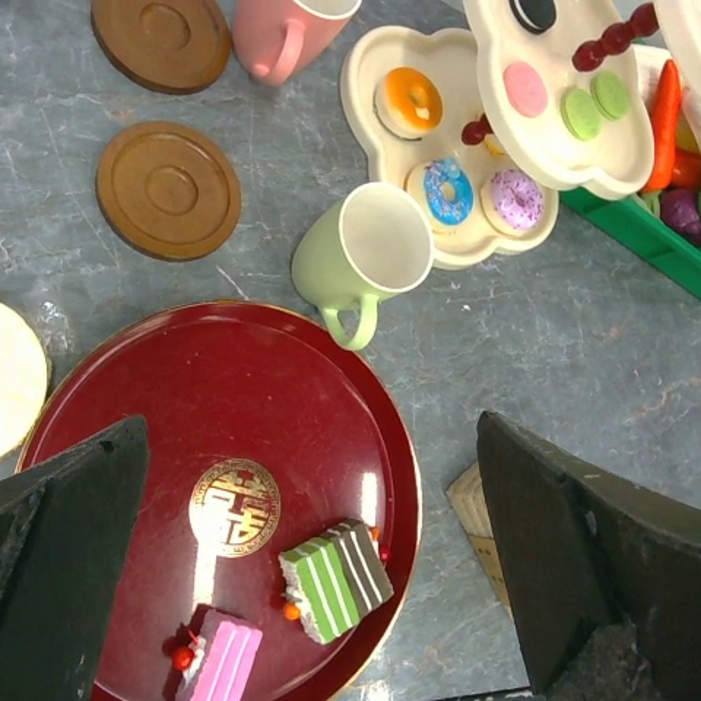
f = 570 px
**Which side of the blue donut are the gripper jaws on in the image, right or left? Answer in JSON.**
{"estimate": "left"}

**Image-space vertical direction needed to move the red tray at <232, 380> onto the pale-green mug: up or down? Answer in JSON.**
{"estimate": "up"}

**In the photo, compared with the red tray at <232, 380>, is the blue donut down or up? Answer in JSON.**
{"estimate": "up"}

**Relative to the red tray at <232, 380>, is the gripper on the right or the left in this photo? Answer in JSON.**
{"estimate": "right"}

